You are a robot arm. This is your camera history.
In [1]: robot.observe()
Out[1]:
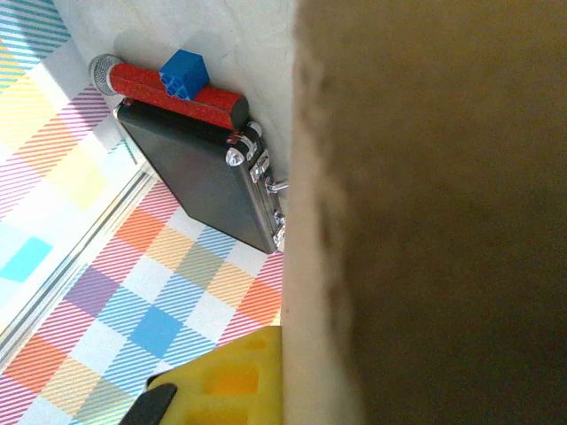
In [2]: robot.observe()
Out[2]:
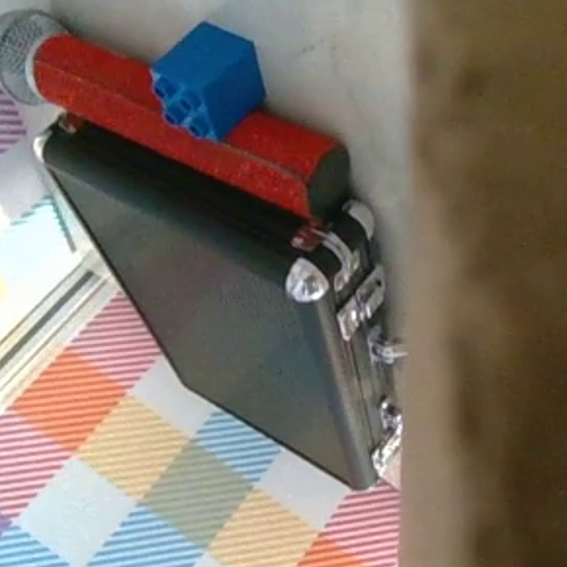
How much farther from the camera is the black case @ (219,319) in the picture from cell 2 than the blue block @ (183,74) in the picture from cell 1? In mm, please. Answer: 113 millimeters
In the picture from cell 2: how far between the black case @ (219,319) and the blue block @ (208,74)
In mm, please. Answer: about 168 millimeters
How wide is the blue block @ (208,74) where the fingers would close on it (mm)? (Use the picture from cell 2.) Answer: about 54 millimeters
